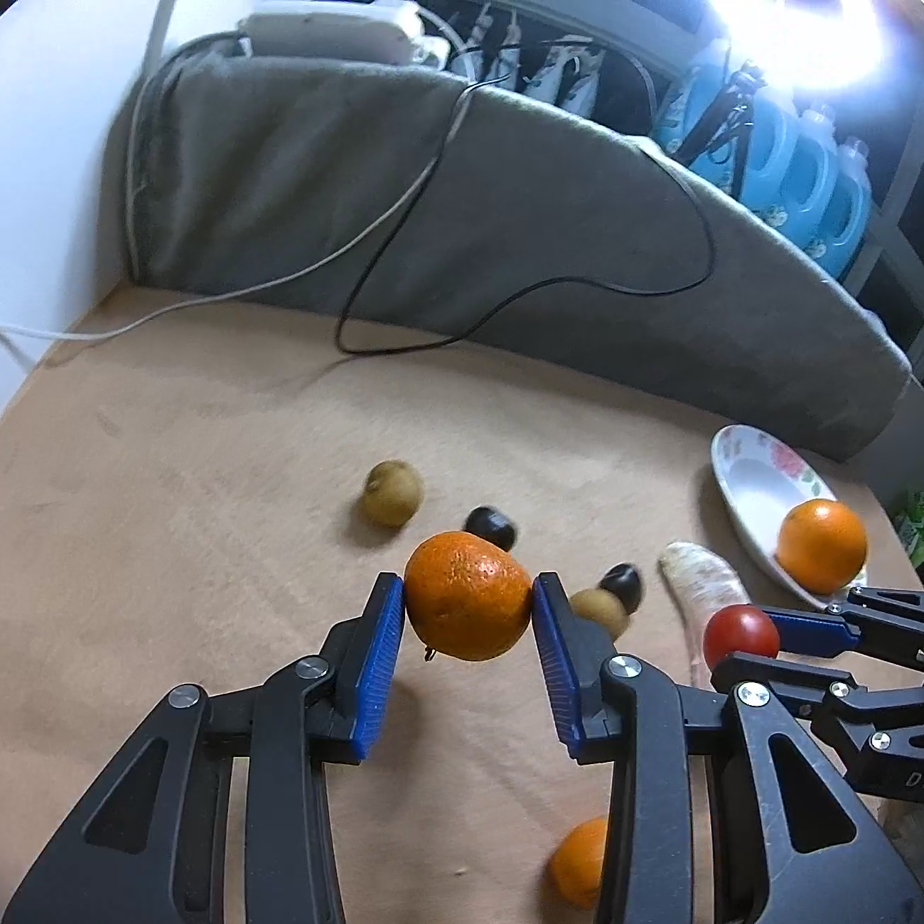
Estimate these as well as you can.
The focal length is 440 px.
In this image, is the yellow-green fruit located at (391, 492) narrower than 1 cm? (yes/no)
No.
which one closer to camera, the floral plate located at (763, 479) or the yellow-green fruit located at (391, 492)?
The nearer one is the yellow-green fruit.
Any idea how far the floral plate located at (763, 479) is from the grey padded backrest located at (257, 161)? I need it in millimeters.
Around 454 mm, point to point.
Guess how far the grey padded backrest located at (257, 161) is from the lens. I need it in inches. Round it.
Maybe 8 in.
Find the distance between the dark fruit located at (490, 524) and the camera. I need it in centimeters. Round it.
Estimated at 19 cm.
